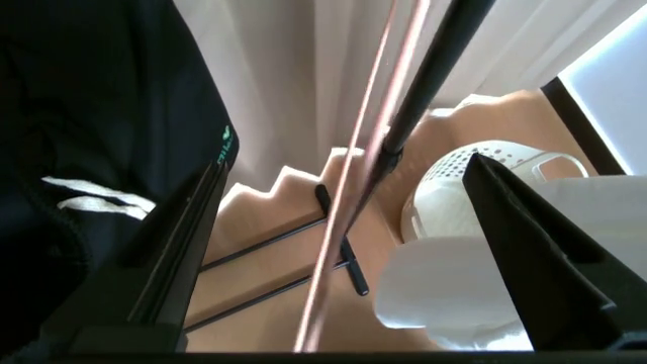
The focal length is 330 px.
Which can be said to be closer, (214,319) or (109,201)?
(109,201)

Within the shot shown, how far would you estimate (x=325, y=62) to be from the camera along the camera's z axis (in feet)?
2.183

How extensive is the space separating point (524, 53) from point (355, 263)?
2.742 ft

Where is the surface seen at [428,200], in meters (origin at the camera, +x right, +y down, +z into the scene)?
(0.386, 0.070, 1.185)

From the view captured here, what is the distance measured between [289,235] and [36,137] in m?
0.999

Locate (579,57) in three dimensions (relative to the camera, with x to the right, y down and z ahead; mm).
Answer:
(908, -434, 1145)

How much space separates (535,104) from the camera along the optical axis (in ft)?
4.406

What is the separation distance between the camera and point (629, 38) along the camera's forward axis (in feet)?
3.268

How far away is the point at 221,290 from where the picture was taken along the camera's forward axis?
111.3 cm

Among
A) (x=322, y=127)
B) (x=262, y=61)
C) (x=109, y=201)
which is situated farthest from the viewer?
(x=322, y=127)

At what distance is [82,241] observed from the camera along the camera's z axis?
189 mm

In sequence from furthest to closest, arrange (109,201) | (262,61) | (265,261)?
(265,261) > (262,61) > (109,201)

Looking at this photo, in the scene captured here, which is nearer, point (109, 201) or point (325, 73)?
point (109, 201)

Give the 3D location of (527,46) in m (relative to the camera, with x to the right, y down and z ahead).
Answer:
(0.595, -0.389, 0.942)

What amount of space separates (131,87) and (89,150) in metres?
0.076

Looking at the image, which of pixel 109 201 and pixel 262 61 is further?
pixel 262 61

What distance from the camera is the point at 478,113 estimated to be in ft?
4.364

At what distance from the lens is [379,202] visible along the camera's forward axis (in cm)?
121.3

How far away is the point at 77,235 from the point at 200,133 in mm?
257

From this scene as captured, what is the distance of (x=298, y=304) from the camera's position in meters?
1.098

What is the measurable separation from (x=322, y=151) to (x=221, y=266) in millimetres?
528

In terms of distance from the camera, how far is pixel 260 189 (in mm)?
1185

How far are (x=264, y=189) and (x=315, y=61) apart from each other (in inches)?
25.29
